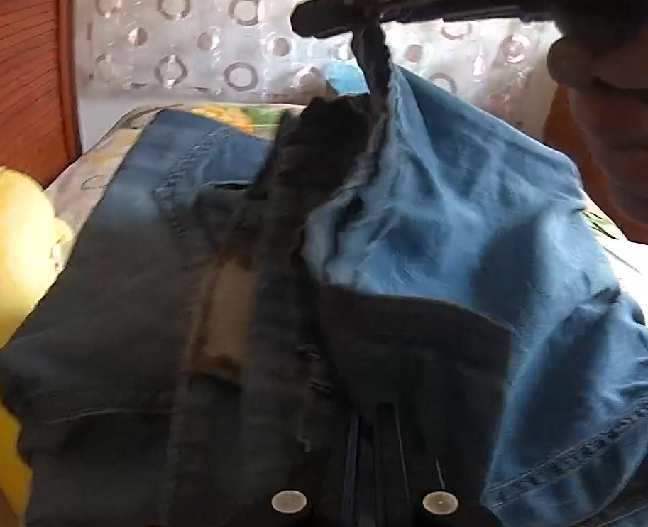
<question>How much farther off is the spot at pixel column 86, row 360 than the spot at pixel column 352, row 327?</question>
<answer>Compared with the spot at pixel column 352, row 327, the spot at pixel column 86, row 360 is farther from the lens by 28 mm.</answer>
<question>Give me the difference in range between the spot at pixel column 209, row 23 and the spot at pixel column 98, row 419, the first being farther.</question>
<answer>The range offset of the spot at pixel column 209, row 23 beyond the spot at pixel column 98, row 419 is 1562 mm.</answer>
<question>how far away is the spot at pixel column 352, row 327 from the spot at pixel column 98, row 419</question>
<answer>The real-world distance between the spot at pixel column 98, row 419 and the spot at pixel column 352, row 327 is approximately 102 mm.</answer>
